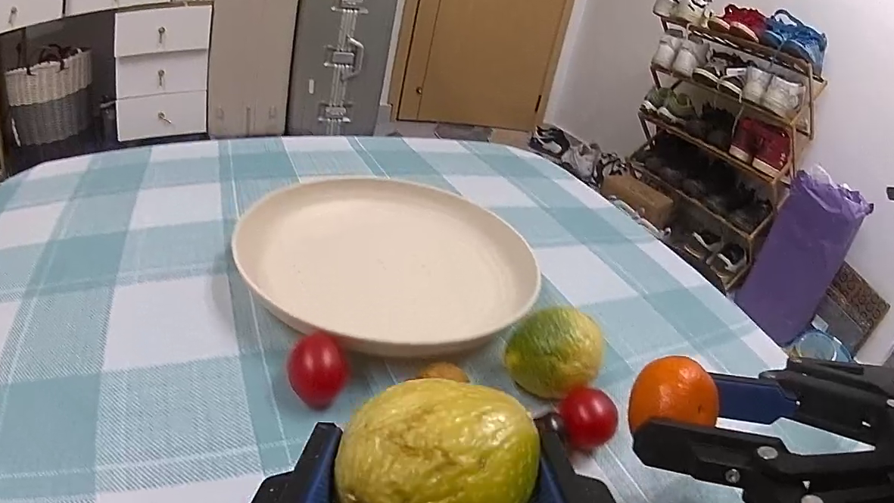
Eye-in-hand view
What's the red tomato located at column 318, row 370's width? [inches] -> 1.3
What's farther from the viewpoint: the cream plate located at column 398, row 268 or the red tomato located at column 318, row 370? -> cream plate
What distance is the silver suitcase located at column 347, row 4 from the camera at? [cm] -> 166.6
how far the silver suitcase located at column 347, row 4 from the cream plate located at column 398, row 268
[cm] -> 186.9
